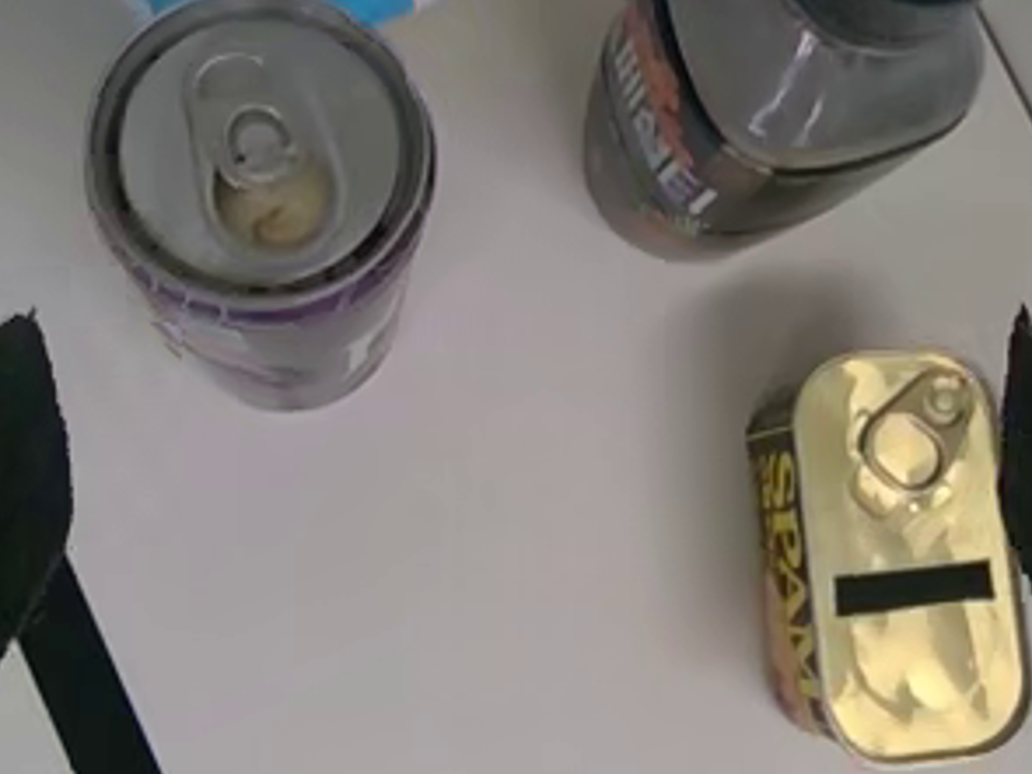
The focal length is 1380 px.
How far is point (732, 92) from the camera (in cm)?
27.2
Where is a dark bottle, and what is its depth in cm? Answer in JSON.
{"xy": [795, 40], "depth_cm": 26.0}
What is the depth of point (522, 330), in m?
0.378
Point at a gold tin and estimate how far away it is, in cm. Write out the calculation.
Position in the image: (897, 649)
Opposite edges: (861, 353), (909, 760)
Size in pixels = √((909 - 861)² + (760 - 353)²) = 410 px
Real size ≈ 9.4 cm
Distance from the camera = focal length · real size / size in pixels = 1380 · 9.4 / 410 = 31.6 cm
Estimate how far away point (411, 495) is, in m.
0.363
